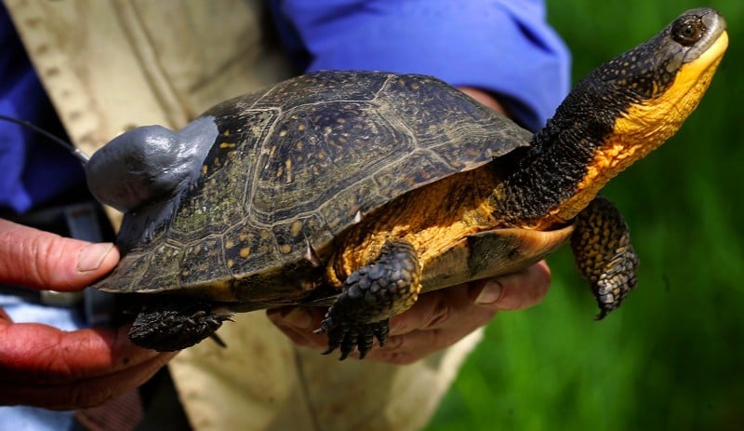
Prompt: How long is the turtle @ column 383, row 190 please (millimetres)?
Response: ~280 millimeters.

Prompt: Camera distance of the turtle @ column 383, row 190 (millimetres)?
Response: ~464 millimeters.

